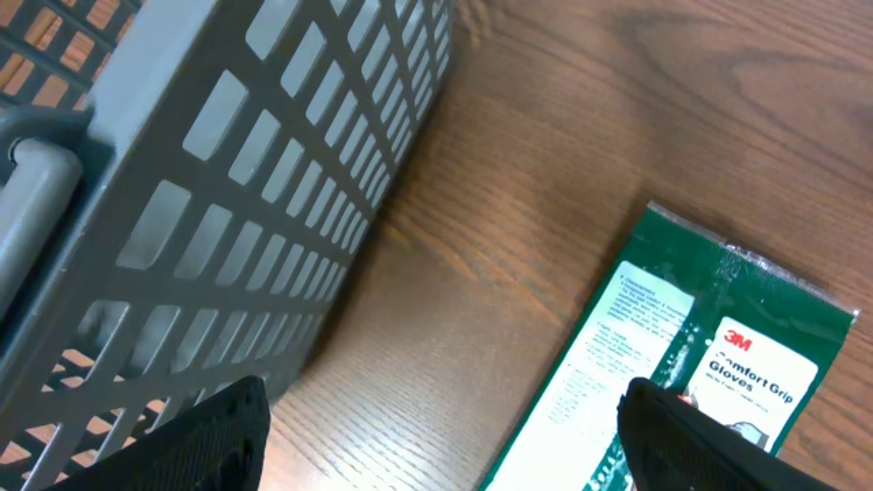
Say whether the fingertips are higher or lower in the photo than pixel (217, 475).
higher
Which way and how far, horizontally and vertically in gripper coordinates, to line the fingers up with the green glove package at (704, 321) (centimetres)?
right: 17 centimetres, down: 9 centimetres
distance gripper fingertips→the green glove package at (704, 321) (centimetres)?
~25 centimetres
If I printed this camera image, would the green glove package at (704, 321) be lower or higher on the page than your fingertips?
higher
